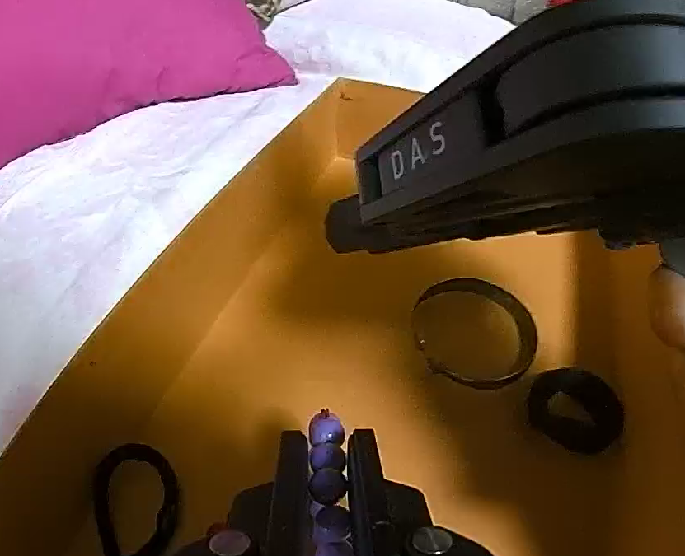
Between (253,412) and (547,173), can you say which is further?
(253,412)

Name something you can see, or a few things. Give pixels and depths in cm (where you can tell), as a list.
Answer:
- orange box [187,277]: 19.9 cm
- thin metal bangle [472,330]
- thick black ring [574,409]
- purple bead bracelet [329,520]
- pale pink blanket [16,261]: 26.0 cm

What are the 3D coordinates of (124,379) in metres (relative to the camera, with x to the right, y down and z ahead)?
(-0.079, 0.036, 0.169)

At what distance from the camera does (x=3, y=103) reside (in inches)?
12.70

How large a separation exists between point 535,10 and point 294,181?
0.92 m

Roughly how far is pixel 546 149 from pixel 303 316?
0.615 feet

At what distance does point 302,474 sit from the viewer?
10.0 centimetres

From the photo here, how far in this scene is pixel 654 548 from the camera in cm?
15.3

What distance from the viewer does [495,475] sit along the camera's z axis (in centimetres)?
18.1

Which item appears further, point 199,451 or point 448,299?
point 448,299

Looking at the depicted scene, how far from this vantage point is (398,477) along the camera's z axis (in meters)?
0.18

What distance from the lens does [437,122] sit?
0.265 ft

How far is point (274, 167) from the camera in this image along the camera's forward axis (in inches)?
10.06

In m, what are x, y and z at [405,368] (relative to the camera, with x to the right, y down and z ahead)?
(0.028, 0.039, 0.216)

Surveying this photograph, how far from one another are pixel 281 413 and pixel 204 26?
0.41 metres

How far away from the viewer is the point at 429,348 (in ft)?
0.74

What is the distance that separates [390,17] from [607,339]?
537 millimetres

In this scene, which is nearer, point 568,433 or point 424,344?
point 568,433
